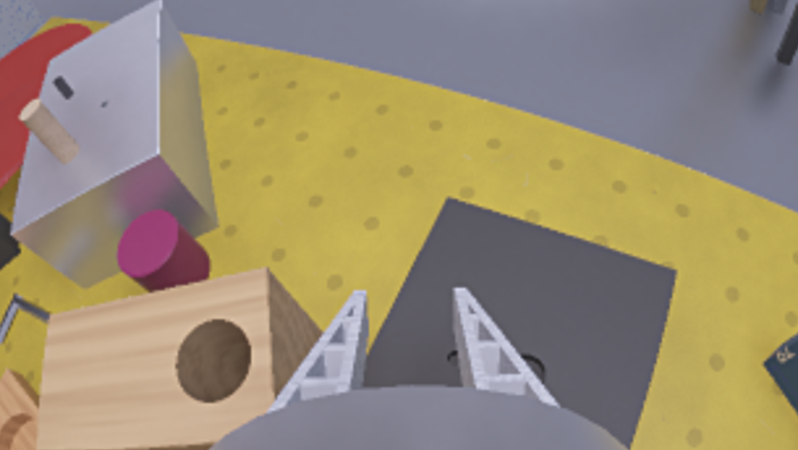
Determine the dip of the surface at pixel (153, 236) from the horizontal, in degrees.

0°

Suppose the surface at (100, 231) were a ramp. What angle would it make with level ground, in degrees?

90°

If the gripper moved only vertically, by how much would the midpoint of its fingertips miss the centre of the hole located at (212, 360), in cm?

6.2 cm

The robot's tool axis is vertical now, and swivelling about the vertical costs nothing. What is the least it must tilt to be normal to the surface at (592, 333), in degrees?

0°

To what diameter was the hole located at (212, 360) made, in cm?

2.7 cm

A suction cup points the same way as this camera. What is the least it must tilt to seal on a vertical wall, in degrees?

57°

